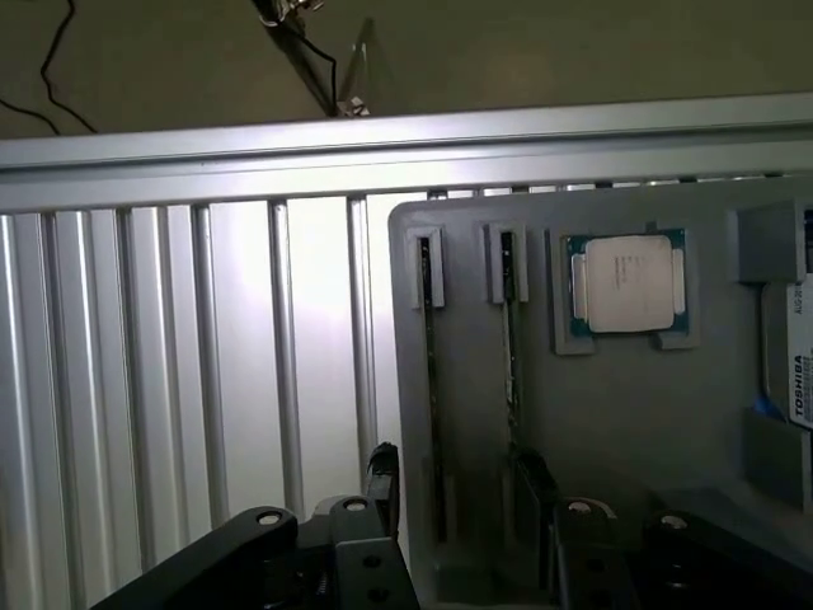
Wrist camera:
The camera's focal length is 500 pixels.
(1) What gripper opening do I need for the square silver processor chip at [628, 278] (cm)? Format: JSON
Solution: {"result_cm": 4.9}
